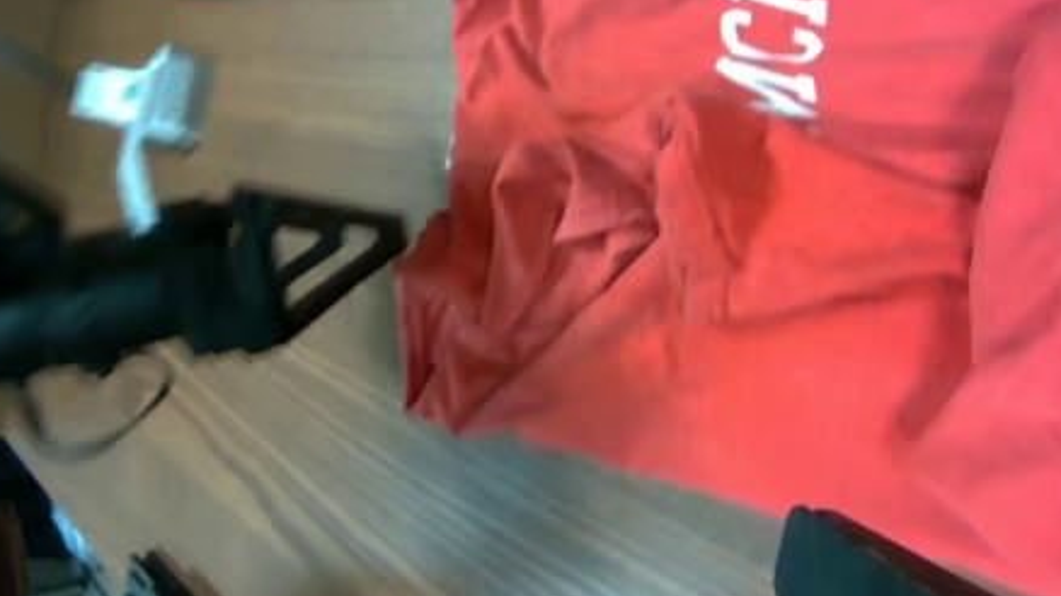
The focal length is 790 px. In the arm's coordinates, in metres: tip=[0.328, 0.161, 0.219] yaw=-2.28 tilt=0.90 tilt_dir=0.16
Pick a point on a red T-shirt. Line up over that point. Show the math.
Red T-shirt: pixel (686, 306)
Where the gripper would land: (901, 416)
Gap right in the picture ≈ -0.064 m
Gap up in the picture ≈ 0.037 m
Picture right, in the arm's axes = (cos(yaw), sin(yaw)) = (cos(-2.28), sin(-2.28)) = (-0.651, -0.759)
Picture up, in the arm's axes = (-sin(yaw), cos(yaw)) = (0.759, -0.651)
Move = gap right × picture right + gap up × picture up = -0.064 × (-0.651, -0.759) + 0.037 × (0.759, -0.651) = (0.070, 0.024) m
Goal = tip + move = (0.328, 0.161) + (0.070, 0.024) = (0.398, 0.185) m
Length of the move = √(0.070² + 0.024²) = 0.074 m
Lined up before the move (within 0.02 m)? 0.074 ≥ 0.02, so no
